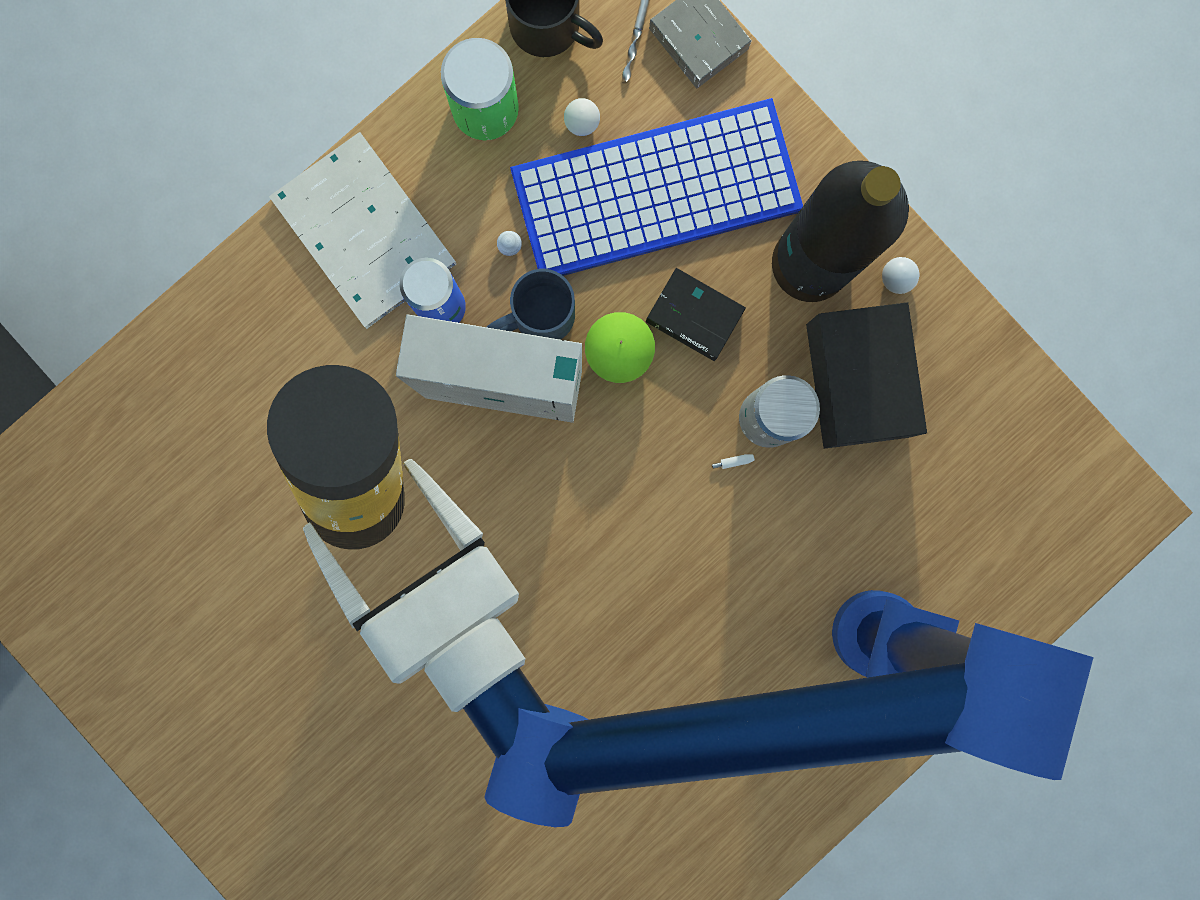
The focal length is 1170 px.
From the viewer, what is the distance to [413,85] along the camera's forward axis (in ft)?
4.26

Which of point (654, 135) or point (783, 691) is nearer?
point (783, 691)

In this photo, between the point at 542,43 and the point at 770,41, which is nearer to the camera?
the point at 542,43

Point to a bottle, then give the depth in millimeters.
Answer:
(340, 454), 799 millimeters

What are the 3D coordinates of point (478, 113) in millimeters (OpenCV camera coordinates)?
(-126, -348, 1206)

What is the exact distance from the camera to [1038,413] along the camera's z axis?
1.29 meters

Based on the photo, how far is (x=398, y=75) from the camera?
2.24m

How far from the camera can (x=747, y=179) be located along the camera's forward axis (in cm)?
128.2

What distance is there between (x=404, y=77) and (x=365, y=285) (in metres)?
1.11

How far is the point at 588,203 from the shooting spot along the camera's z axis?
1.28 metres

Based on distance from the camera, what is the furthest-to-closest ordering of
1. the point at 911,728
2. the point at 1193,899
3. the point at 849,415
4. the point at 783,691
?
the point at 1193,899 → the point at 849,415 → the point at 783,691 → the point at 911,728

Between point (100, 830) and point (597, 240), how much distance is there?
157.5cm

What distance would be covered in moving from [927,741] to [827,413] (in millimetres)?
557

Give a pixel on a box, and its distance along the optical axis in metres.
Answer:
(695, 314), 1.262 metres

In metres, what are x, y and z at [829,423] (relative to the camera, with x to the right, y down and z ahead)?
(0.244, -0.028, 1.237)

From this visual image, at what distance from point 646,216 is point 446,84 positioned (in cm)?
25.4

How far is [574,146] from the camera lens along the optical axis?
129.9cm

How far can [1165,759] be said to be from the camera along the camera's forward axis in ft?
7.17

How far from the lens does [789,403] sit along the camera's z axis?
1163mm
